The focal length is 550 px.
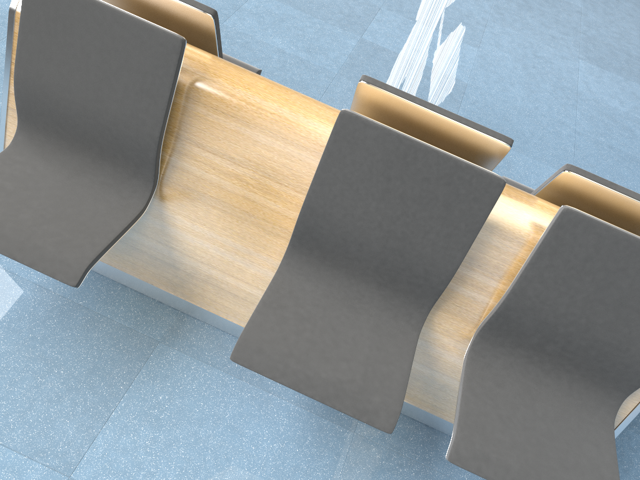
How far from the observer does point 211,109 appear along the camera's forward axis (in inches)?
65.2

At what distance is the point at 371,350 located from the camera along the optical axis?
1.64m

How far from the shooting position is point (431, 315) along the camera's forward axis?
1.78 m

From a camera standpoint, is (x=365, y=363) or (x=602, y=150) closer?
(x=365, y=363)

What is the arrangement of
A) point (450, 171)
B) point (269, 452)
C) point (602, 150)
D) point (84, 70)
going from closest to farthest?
point (450, 171) → point (84, 70) → point (269, 452) → point (602, 150)

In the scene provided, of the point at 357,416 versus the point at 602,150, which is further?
the point at 602,150

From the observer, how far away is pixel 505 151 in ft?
5.38

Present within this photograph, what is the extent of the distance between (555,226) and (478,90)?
87.2 inches

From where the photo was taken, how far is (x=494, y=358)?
1.73 metres

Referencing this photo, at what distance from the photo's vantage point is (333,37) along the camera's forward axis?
3465 mm

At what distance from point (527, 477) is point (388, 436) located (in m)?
0.52

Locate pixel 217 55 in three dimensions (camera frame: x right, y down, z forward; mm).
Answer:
(-336, -606, 1824)

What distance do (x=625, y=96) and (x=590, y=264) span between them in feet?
9.89

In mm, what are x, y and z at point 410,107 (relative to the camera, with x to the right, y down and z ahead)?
(267, -393, 1641)

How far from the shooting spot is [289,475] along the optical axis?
5.72 feet

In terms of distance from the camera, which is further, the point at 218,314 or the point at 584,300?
the point at 218,314

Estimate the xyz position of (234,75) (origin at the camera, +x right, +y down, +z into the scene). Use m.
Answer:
(-0.26, -0.49, 1.66)

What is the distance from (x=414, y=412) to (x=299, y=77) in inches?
76.9

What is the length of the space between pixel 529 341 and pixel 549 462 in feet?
1.12

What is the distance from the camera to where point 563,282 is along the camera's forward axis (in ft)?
5.10

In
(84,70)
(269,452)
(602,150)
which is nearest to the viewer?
(84,70)

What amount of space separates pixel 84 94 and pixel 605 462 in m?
1.87

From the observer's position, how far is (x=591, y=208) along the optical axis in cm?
171
